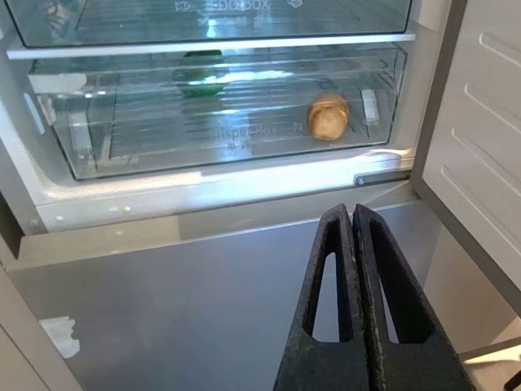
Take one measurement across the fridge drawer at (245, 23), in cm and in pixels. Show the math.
Real size ≈ 44.4 cm
Opposite edges: (15, 23), (406, 23)
Size in the image = 406 - 15 = 391 px
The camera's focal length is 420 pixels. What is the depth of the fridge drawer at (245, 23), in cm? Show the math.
Distance from the camera = focal length · real size / size in the image = 420 · 44.4 / 391 = 47.7 cm
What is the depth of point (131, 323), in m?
0.615
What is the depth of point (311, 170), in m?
0.622
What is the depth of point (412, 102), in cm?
59.9
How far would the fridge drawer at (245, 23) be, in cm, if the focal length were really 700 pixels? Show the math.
Distance from the camera = focal length · real size / size in the image = 700 · 44.4 / 391 = 79.5 cm
